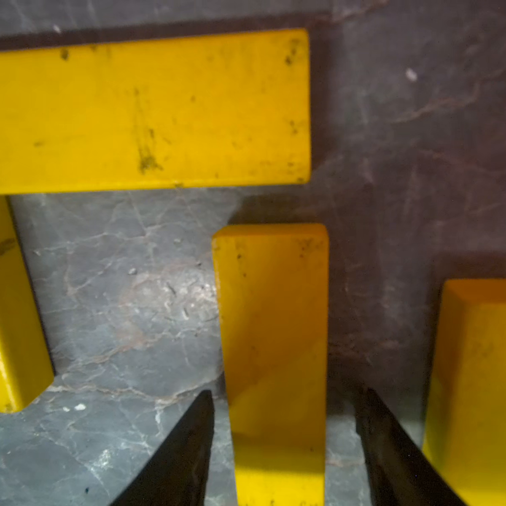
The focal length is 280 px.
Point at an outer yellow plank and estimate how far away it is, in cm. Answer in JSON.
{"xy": [270, 260], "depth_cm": 7.1}
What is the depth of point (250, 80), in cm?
6.3
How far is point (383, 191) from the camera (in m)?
0.08
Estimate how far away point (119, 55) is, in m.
0.06
